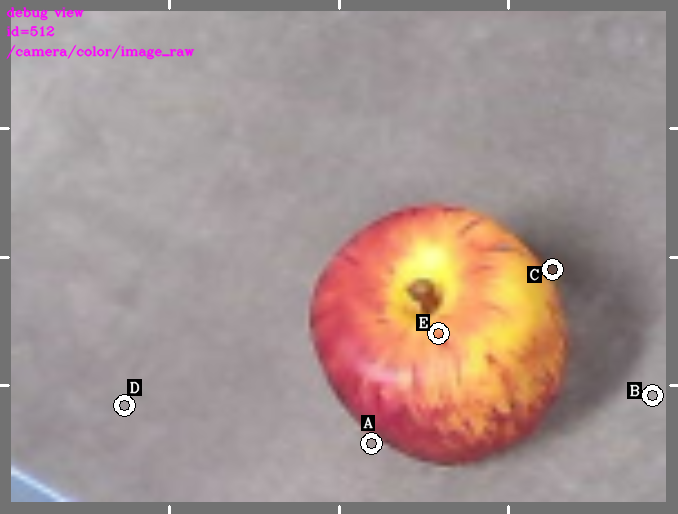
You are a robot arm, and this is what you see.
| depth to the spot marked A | 14.0 inches |
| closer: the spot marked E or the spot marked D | the spot marked E |
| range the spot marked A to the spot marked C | 3.2 inches |
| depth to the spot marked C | 14.3 inches |
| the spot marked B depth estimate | 13.2 inches |
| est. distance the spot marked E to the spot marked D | 5.9 inches |
